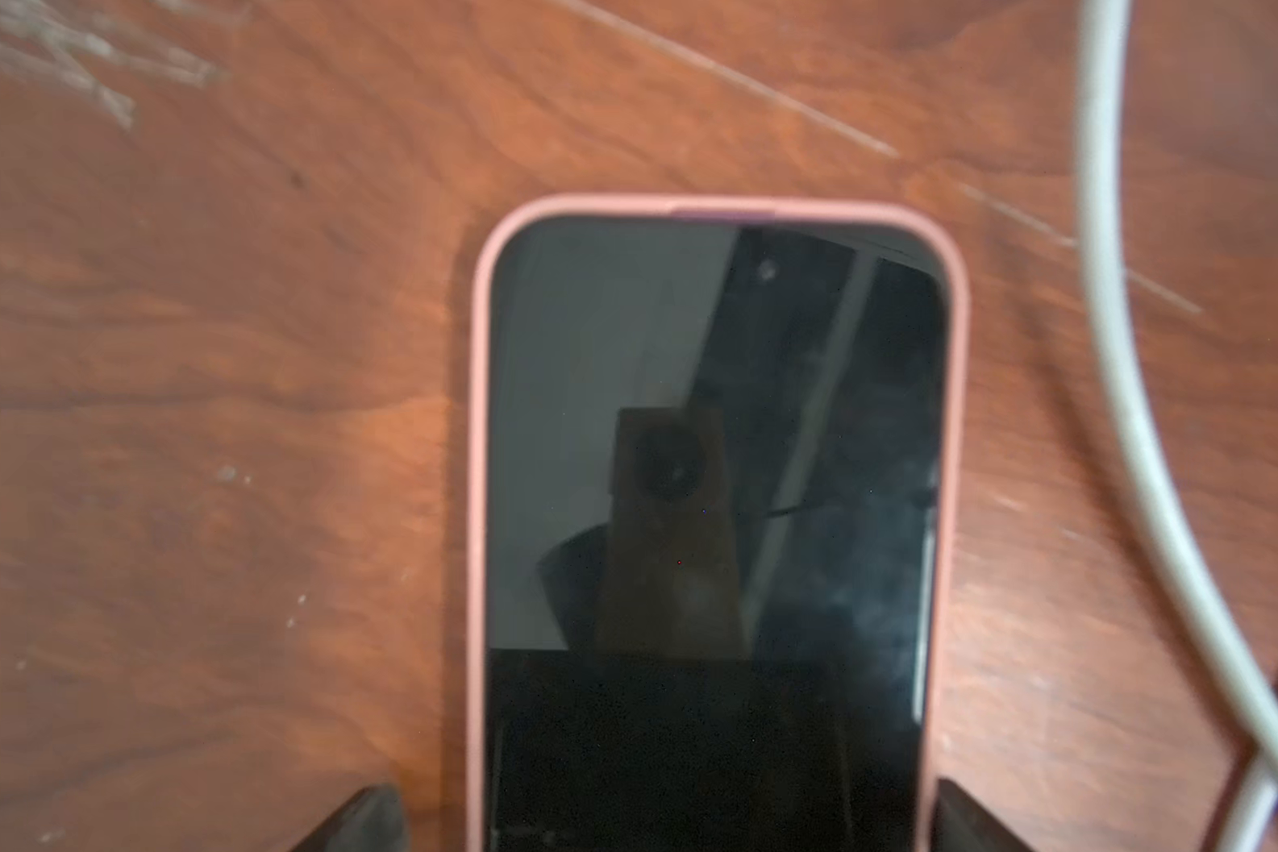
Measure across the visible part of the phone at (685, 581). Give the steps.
Physical span ~ 8.1 cm
Edges: (468, 577), (946, 587)
Apparent span = sqrt((946 - 468)**2 + (587 - 577)**2) = 478 px
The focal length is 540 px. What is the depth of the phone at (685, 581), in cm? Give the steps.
Depth = focal length * physical span / apparent span = 540 * 8.1 / 478 = 9.2 cm
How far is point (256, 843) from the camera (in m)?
0.10
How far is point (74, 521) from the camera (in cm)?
9.6
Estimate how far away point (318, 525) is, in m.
0.10
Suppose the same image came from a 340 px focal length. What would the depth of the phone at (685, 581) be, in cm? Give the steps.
Depth = focal length * physical span / apparent span = 340 * 8.1 / 478 = 5.8 cm
